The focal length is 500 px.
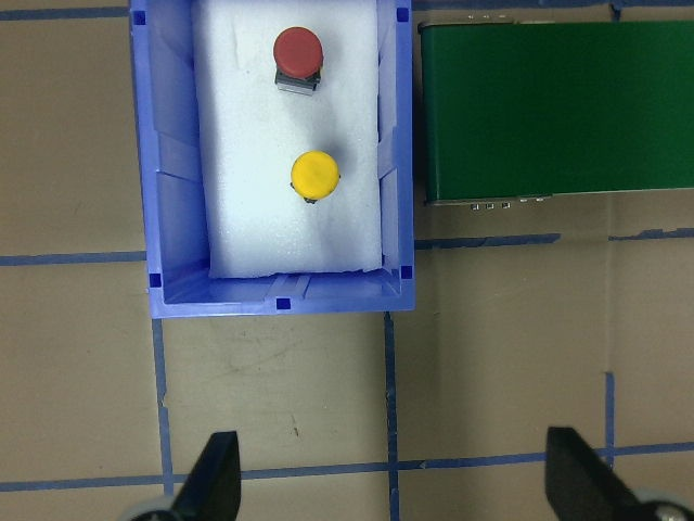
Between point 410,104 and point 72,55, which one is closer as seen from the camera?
point 410,104

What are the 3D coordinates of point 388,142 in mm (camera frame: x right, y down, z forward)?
(31, -99, 424)

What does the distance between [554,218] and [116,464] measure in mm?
519

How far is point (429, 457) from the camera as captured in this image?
0.535 m

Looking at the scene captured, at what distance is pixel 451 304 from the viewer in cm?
52.1

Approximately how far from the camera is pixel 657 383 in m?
0.543

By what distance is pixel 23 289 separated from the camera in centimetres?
49.6

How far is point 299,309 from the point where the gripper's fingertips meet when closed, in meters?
0.215

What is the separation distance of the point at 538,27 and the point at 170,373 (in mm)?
477

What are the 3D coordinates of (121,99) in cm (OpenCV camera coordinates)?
(-22.2, -15.5, 48.4)

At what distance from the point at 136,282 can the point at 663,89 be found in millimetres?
525

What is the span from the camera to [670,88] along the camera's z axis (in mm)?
444

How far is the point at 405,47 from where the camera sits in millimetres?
381

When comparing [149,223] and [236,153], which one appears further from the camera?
[236,153]

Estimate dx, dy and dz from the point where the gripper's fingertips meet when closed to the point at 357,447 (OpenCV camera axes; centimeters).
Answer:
(-0.6, 14.0, 36.9)

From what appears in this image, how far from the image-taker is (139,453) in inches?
20.39

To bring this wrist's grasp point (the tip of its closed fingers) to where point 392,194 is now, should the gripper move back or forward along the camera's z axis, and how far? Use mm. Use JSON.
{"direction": "forward", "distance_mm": 255}

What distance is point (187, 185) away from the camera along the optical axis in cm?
43.3

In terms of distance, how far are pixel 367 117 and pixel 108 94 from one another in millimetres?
250

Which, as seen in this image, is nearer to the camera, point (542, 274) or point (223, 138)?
point (223, 138)

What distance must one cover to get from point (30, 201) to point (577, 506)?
532 mm

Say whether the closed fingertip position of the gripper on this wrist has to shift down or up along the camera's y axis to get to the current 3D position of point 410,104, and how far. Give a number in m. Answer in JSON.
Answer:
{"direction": "up", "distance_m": 0.177}

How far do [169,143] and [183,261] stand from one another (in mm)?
95

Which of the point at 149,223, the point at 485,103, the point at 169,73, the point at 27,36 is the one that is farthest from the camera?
the point at 27,36

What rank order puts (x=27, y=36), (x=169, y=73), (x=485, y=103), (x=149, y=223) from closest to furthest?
(x=149, y=223), (x=169, y=73), (x=485, y=103), (x=27, y=36)

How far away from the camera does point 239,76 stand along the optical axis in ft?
1.555

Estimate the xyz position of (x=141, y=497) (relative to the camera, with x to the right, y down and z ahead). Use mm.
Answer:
(-220, 249, 522)
